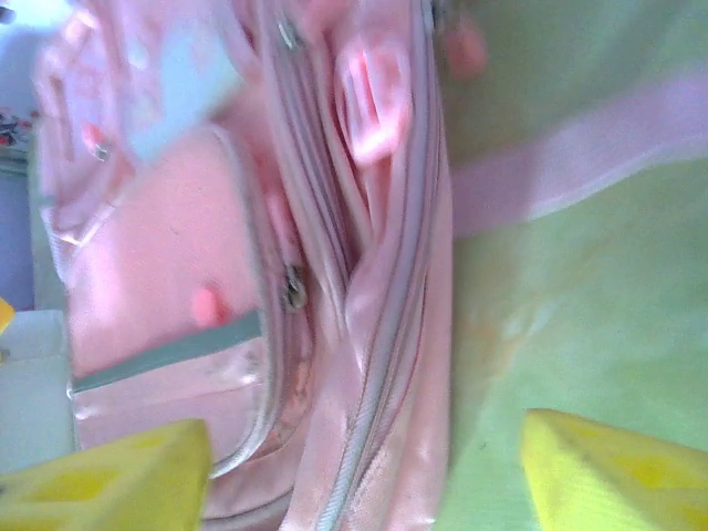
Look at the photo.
Specify the displacement of the fingertips to the pink strap, resolved along the gripper's left-right, up-down and forward-back axes.
Answer:
right 0.071 m; up 0.046 m; forward 0.076 m
